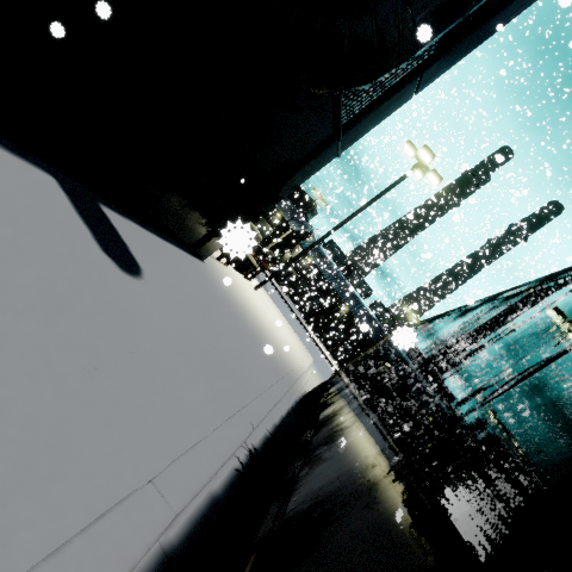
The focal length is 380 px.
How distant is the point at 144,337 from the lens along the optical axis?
4.34m

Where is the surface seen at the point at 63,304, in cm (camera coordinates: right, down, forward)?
(-205, 18, 334)

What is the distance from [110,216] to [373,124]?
7.72m

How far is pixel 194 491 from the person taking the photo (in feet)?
10.3

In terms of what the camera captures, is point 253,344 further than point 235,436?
Yes

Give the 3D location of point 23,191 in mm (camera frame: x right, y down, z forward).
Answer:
(-2913, -1035, 4097)

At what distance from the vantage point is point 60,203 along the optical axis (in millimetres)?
4775

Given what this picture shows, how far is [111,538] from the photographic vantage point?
2082mm

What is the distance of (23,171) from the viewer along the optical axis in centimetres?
445

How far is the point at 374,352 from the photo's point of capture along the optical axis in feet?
33.3

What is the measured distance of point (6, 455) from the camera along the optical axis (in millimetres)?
1882

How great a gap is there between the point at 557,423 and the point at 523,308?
7.30ft

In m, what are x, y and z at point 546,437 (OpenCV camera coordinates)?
(0.74, 0.44, 1.12)

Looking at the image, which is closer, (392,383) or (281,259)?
(392,383)

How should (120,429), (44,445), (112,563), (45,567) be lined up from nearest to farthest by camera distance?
(45,567), (112,563), (44,445), (120,429)

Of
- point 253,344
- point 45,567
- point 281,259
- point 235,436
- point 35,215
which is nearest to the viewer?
point 45,567

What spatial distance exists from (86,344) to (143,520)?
5.18 ft

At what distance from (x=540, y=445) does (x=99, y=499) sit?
2.39 m

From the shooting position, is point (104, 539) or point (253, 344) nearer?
point (104, 539)

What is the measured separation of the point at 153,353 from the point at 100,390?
4.38ft

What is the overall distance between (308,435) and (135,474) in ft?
5.69

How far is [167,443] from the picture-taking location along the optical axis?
3.30 metres

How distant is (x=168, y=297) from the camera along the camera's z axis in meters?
6.17
